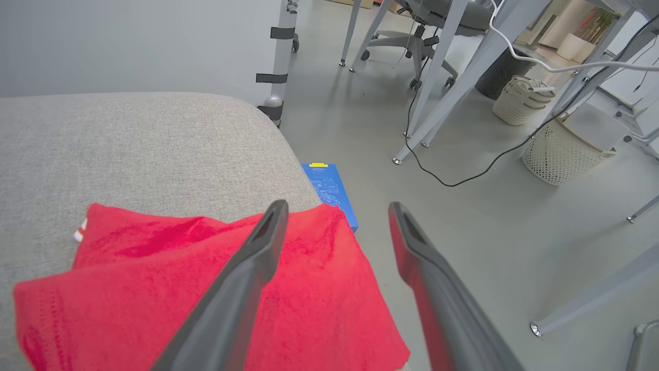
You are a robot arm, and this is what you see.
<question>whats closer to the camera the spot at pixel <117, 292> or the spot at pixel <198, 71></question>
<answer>the spot at pixel <117, 292></answer>
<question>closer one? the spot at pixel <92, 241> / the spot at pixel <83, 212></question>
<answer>the spot at pixel <92, 241></answer>
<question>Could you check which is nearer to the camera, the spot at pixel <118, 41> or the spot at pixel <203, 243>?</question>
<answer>the spot at pixel <203, 243></answer>
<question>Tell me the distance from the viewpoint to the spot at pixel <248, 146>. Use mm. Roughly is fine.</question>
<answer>319 millimeters</answer>
